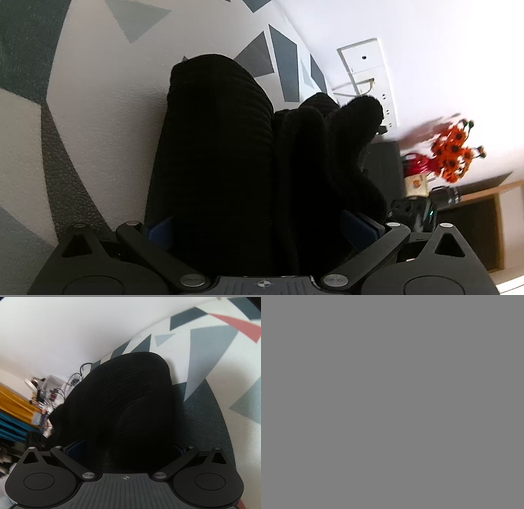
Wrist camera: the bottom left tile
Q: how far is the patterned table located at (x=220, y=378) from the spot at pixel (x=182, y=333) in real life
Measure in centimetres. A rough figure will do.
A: Approximately 14cm.
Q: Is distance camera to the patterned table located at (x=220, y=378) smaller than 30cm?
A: Yes.
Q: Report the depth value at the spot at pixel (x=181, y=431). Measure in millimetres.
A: Approximately 144mm.
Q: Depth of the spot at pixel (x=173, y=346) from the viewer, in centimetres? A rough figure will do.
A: Approximately 20cm.
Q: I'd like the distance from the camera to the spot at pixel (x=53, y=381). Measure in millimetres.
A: Approximately 855mm.
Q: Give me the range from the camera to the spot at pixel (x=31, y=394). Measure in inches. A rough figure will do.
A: Approximately 45in.
